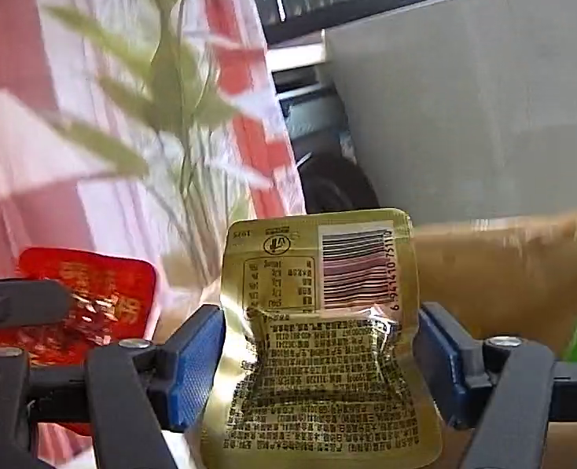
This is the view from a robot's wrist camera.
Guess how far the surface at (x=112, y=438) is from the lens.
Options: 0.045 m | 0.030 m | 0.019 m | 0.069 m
0.069 m

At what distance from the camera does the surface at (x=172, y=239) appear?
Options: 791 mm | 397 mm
791 mm

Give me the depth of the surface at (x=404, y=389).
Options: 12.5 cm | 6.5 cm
12.5 cm

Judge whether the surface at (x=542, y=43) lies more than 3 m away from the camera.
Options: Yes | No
No

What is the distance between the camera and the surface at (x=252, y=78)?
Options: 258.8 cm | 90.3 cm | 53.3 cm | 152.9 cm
90.3 cm

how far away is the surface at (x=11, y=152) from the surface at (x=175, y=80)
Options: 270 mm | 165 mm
270 mm

